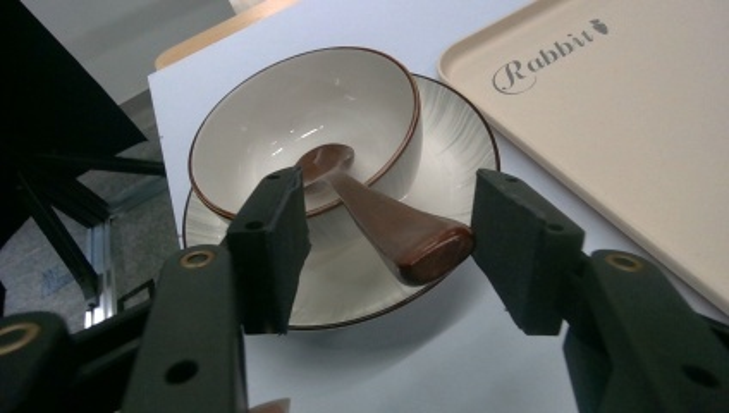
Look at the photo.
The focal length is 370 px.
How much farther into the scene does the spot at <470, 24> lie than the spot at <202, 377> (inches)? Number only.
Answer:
10.6
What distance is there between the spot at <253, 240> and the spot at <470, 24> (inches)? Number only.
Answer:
12.4
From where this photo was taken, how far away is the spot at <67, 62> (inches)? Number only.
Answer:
40.4
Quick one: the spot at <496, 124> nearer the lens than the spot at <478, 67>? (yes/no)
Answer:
Yes.
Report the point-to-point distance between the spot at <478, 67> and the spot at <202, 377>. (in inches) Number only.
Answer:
11.2
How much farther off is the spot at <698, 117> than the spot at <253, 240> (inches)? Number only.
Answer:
5.2
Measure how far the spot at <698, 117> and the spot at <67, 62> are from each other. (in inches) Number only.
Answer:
53.0
